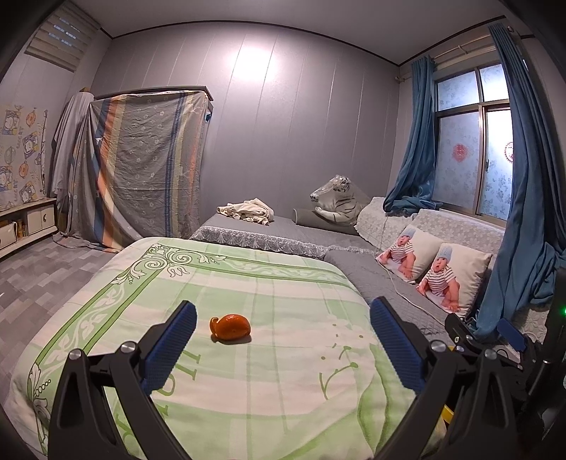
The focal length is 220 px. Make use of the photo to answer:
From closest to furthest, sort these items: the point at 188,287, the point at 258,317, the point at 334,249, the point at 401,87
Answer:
1. the point at 258,317
2. the point at 188,287
3. the point at 334,249
4. the point at 401,87

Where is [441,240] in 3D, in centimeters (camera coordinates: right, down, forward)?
(103.5, -0.6, 115.5)

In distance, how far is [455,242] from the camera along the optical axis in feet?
3.553

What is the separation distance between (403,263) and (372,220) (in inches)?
36.27

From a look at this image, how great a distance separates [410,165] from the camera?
168.0 centimetres

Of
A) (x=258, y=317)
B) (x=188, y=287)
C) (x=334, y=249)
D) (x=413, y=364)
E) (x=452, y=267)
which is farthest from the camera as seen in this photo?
(x=334, y=249)

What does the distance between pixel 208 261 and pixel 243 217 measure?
1338 mm

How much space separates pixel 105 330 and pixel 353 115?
9.284ft

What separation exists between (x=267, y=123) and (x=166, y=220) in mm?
1479

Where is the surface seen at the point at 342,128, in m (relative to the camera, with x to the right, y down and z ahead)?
(0.702, -1.318, 2.259)

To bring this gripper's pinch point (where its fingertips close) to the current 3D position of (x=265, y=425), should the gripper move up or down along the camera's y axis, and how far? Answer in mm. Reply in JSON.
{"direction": "down", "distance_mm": 185}

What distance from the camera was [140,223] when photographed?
1.759 meters

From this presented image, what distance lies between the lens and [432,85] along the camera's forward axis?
149.5 cm

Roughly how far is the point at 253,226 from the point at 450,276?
143.8cm

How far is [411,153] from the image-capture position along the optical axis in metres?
1.645

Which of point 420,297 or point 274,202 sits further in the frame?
point 274,202

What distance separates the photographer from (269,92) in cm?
205.6

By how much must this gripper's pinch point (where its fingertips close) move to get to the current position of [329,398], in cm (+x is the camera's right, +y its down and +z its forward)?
(6.5, 18.7, 11.2)

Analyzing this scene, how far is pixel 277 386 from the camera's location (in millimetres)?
260

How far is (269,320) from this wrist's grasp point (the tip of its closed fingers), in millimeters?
320

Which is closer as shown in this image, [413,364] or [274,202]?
[413,364]

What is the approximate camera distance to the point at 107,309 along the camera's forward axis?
0.305m

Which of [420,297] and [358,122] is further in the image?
[358,122]

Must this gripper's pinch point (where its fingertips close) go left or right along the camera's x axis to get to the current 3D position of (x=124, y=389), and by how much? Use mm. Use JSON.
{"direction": "left", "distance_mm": 53}

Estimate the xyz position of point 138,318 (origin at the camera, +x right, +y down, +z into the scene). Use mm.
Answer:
(-266, 144, 318)

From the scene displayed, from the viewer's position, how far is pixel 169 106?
1.524 meters

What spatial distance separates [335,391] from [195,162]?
2011 mm
